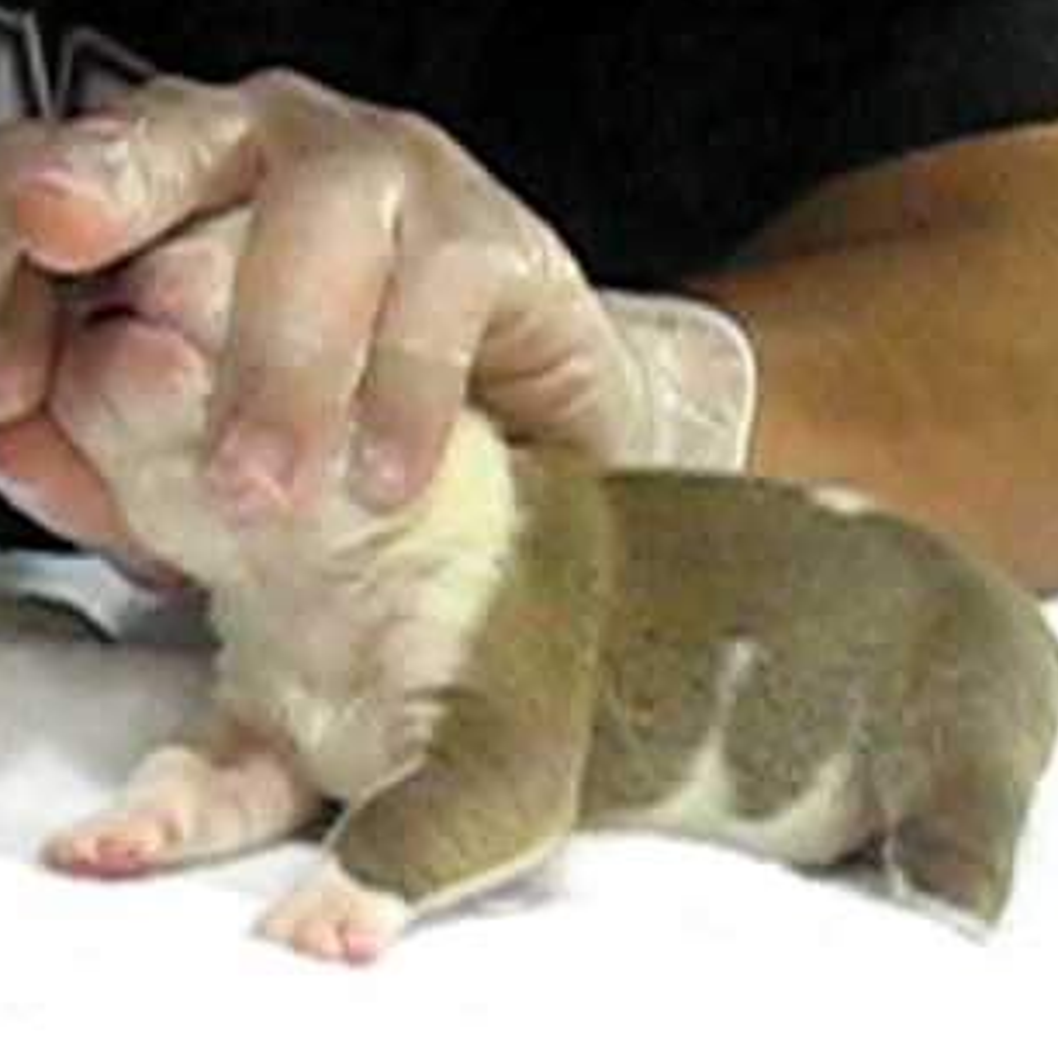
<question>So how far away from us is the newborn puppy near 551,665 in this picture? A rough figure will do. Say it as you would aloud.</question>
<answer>nine hundred six millimetres</answer>
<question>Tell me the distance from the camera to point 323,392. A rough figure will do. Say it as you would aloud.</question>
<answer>nine hundred twelve millimetres</answer>
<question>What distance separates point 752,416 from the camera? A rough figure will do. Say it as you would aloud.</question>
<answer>one thousand one hundred six millimetres</answer>
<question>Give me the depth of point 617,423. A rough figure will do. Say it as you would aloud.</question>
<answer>one thousand twelve millimetres</answer>
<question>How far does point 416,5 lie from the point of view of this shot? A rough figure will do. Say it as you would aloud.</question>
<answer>one thousand two hundred thirty-one millimetres</answer>
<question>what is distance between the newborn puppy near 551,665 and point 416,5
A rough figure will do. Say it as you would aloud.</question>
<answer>three hundred forty-eight millimetres</answer>
